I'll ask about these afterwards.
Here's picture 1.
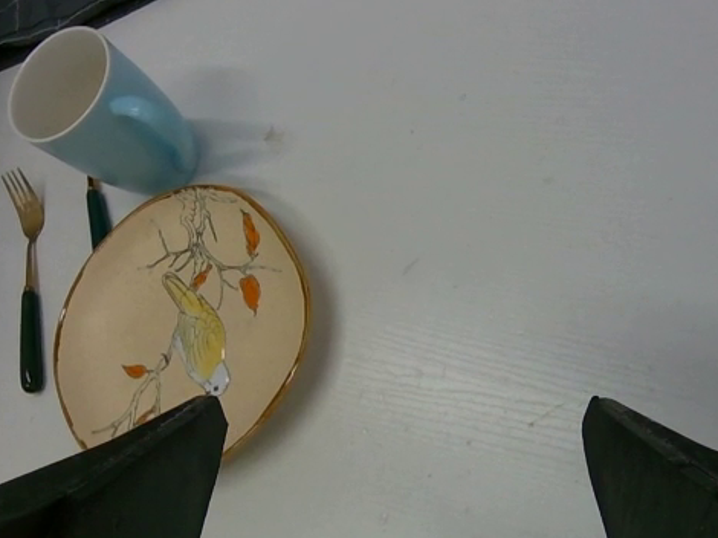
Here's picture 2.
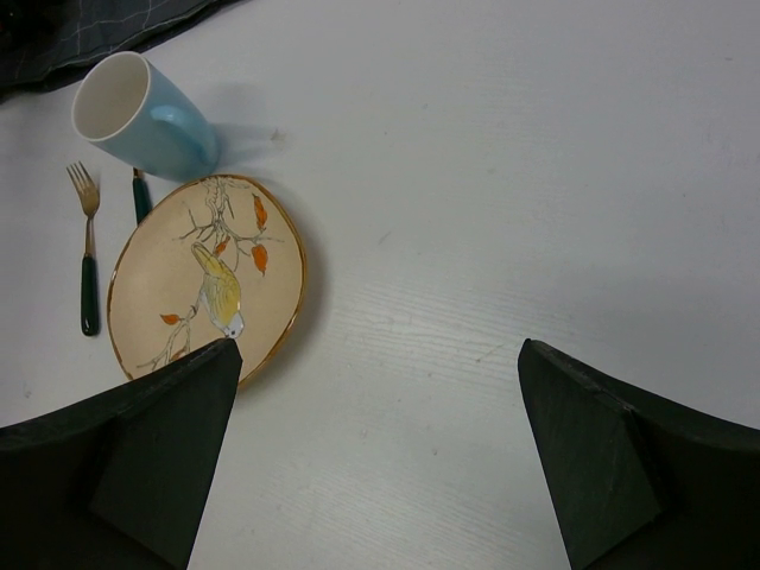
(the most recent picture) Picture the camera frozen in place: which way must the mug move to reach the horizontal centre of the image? right
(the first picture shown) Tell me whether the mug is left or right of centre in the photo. left
